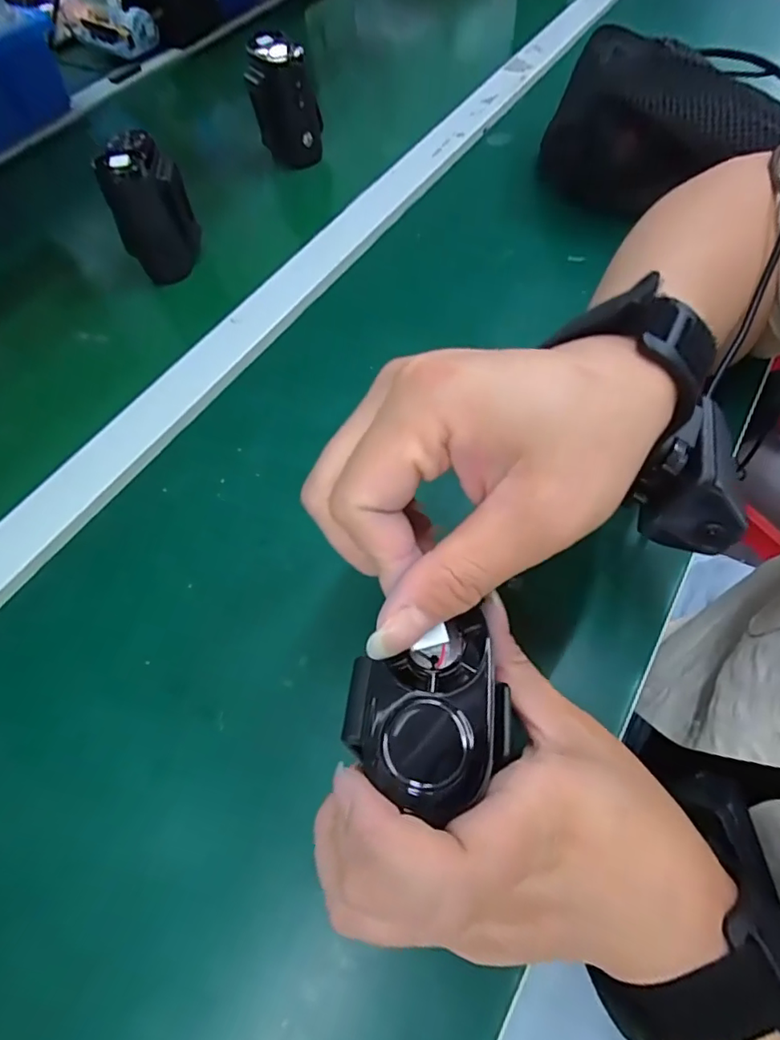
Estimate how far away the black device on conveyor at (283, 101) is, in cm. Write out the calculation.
Edges: (264, 32), (300, 169)
True size ≈ 12.8 cm
Size in the image = √((300 - 264)² + (169 - 32)²) = 142 px
Focal length ≈ 520 px
Distance from the camera = focal length · true size / size in the image = 520 · 12.8 / 142 = 46.9 cm
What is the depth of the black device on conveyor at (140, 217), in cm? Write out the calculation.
Edges: (121, 134), (181, 281)
True size ≈ 12.0 cm
Size in the image = √((181 - 121)² + (281 - 134)²) = 159 px
Distance from the camera = focal length · true size / size in the image = 520 · 12.0 / 159 = 39.2 cm
